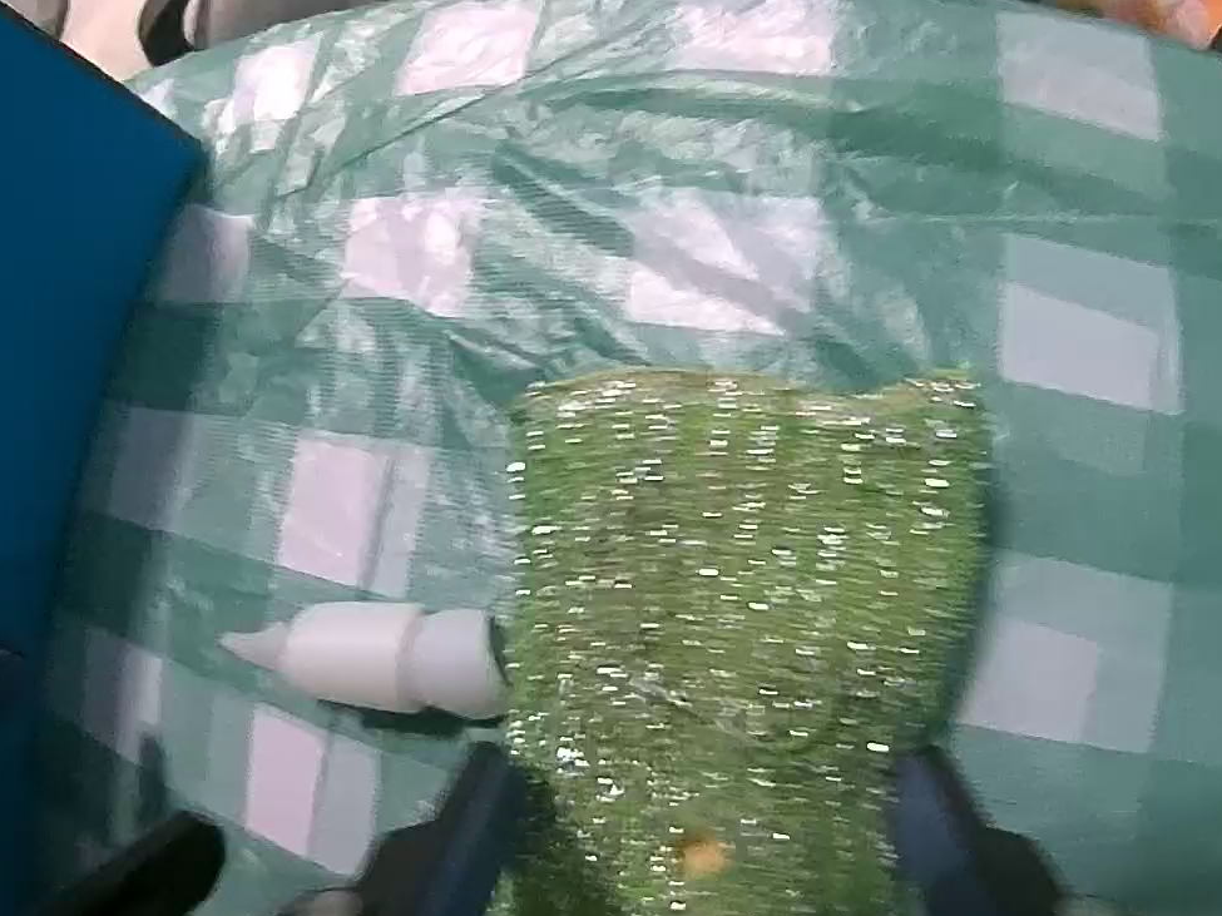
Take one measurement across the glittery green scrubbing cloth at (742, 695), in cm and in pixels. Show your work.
True size ≈ 7.0 cm
Edge pixels: (511, 687), (943, 702)
Size in the image = sqrt((943 - 511)^2 + (702 - 687)^2) = 432 px
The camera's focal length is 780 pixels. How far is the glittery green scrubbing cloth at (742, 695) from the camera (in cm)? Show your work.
Distance = focal length * true size / size in the image = 780 * 7.0 / 432 = 12.6 cm
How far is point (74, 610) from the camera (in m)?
0.162
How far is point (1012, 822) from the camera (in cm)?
11.9
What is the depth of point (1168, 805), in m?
0.113
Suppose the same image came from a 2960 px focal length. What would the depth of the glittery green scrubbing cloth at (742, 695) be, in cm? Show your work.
Distance = focal length * true size / size in the image = 2960 * 7.0 / 432 = 48.0 cm
